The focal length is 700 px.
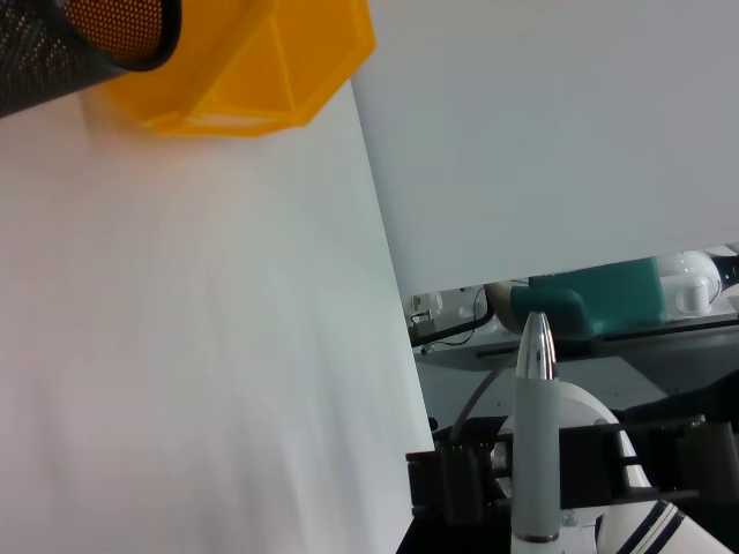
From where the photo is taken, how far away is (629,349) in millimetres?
1952

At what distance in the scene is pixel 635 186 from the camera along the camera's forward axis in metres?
0.697

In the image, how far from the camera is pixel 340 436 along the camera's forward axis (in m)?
0.578

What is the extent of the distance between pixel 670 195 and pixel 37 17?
620 millimetres

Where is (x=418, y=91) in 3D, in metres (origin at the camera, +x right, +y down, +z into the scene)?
(0.060, -0.198, 0.742)

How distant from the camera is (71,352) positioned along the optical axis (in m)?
0.329

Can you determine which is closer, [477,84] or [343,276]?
[343,276]

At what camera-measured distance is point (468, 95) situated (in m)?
0.725

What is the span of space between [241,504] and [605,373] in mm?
1726

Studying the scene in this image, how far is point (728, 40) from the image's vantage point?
0.638 meters

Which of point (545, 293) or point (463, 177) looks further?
point (545, 293)

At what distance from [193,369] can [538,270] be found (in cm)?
45.1

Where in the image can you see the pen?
(535, 450)

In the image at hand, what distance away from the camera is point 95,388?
33.9 cm

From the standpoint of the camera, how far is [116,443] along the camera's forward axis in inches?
13.62

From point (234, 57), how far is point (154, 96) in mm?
50

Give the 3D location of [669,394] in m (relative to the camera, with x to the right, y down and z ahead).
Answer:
(0.837, 0.311, 1.931)

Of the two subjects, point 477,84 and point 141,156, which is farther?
point 477,84
